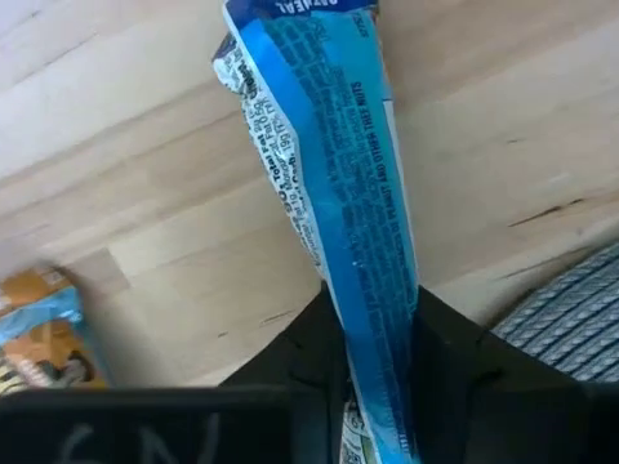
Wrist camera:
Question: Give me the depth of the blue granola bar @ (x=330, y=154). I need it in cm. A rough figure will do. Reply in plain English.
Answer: The z-distance from the camera to the blue granola bar @ (x=330, y=154) is 8 cm.

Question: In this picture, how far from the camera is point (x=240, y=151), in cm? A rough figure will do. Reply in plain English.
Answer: Looking through the camera, point (x=240, y=151) is about 10 cm away.

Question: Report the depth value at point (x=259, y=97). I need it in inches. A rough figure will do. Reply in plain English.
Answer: From the lens, point (x=259, y=97) is about 3 in away.

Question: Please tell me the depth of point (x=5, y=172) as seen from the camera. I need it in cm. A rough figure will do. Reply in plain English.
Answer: In this image, the depth of point (x=5, y=172) is roughly 11 cm.

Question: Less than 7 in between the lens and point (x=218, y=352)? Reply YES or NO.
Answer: YES

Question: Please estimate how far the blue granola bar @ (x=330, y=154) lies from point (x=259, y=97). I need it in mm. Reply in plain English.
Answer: Straight-line distance, the blue granola bar @ (x=330, y=154) to point (x=259, y=97): 17 mm.

